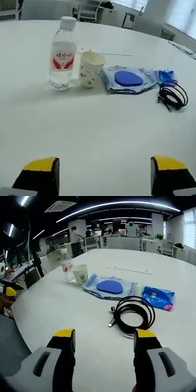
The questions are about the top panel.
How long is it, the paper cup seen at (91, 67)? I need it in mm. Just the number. 95
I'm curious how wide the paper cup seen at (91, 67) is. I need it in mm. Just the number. 54
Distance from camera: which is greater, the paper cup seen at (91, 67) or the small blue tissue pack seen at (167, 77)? small blue tissue pack
